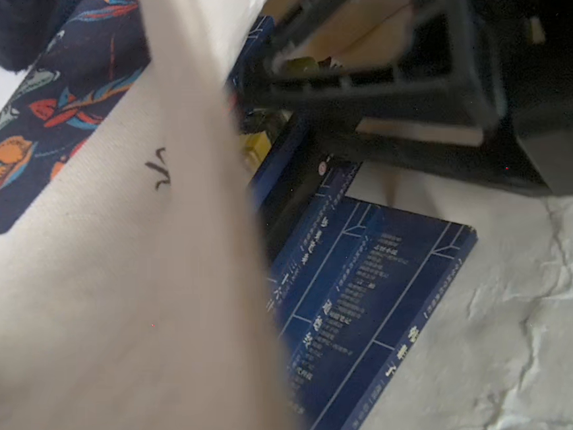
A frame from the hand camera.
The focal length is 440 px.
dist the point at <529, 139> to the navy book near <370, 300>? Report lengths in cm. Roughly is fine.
8 centimetres
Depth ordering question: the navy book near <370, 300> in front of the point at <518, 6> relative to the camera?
No
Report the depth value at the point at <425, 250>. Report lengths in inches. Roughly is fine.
8 inches
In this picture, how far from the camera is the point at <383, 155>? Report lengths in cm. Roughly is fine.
17 centimetres
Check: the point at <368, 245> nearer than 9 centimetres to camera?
No
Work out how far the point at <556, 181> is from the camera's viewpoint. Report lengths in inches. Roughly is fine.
6 inches
